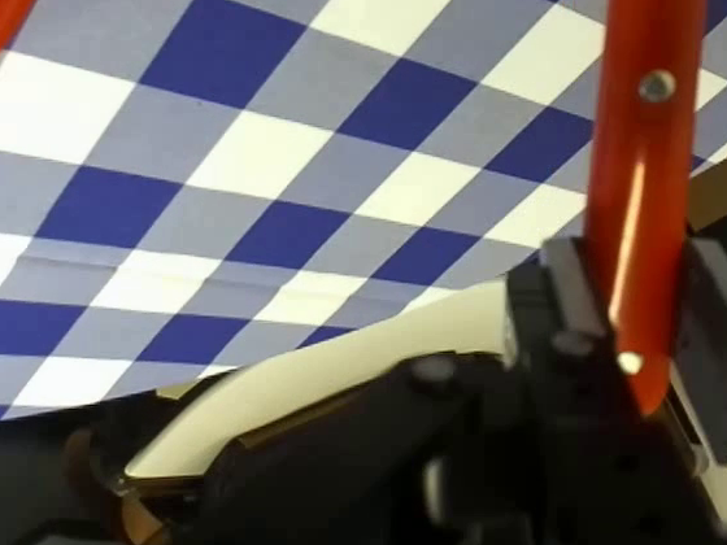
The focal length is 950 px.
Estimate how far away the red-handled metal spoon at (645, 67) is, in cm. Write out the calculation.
Actual size ≈ 1.5 cm
Edges: (601, 63), (699, 73)
Size in pixels = √((699 − 601)² + (73 − 63)²) = 99 px
Depth = focal length × actual size ÷ size in pixels = 950 × 1.5 ÷ 99 = 14.4 cm
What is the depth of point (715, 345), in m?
0.140
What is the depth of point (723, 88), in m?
0.425
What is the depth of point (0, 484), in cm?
106.9
